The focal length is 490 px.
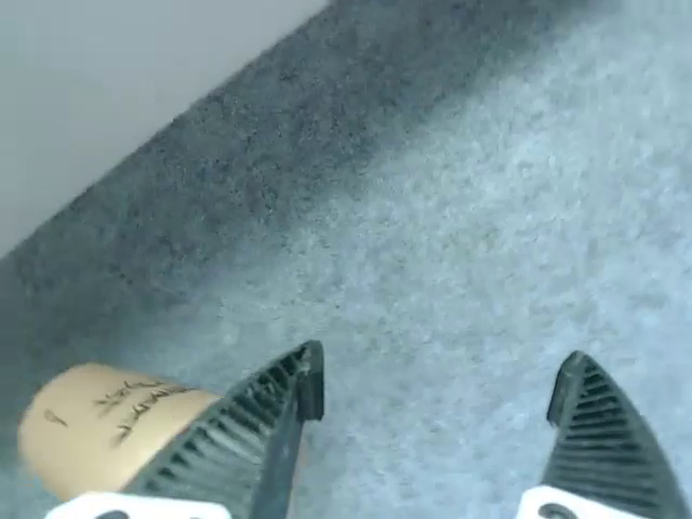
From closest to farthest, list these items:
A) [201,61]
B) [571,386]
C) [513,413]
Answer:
[571,386], [513,413], [201,61]

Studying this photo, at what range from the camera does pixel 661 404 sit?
0.645 ft

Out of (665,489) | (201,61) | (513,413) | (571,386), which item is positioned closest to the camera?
(665,489)

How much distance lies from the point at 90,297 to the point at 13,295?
2.35 inches

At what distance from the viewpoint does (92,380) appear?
20.9 cm

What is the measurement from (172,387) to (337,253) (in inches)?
4.01

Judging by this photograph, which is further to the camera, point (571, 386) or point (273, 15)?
point (273, 15)

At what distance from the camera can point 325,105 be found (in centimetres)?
28.5

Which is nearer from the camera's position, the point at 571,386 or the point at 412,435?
the point at 571,386

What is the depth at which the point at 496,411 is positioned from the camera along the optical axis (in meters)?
0.21

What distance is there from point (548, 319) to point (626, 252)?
0.05m

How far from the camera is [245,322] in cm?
25.9

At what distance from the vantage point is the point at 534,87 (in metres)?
0.26

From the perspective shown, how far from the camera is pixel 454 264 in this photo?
0.778 feet

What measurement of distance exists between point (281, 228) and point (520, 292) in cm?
13.0

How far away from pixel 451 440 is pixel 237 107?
0.23 meters

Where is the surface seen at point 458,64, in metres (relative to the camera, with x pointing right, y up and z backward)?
(0.055, 0.108, -0.270)

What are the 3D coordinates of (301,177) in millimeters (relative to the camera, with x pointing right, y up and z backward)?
(-33, 46, -275)

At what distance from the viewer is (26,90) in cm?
22.7

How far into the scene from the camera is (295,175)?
0.28 meters

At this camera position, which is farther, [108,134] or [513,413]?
[108,134]

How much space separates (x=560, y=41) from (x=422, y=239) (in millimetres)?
130

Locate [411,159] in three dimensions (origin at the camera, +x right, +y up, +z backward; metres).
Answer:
(0.028, 0.054, -0.260)
